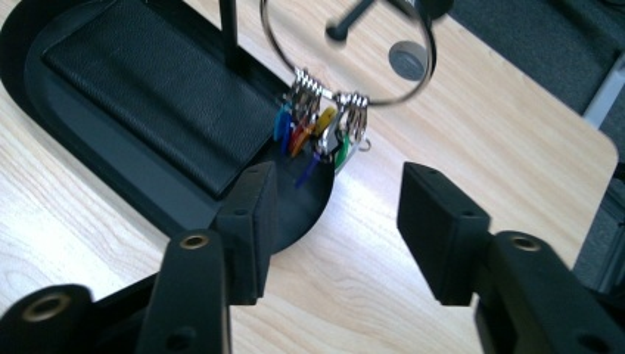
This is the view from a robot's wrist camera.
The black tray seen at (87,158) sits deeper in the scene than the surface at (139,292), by 7.6 inches.
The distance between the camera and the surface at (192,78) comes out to 11.5 inches.
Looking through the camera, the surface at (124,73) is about 11.2 inches away.
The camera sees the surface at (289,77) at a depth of 12.3 inches.
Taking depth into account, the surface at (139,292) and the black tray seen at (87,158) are 9.7 inches apart.
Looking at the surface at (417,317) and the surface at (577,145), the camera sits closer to the surface at (417,317).
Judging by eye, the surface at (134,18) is 11.7 inches from the camera.
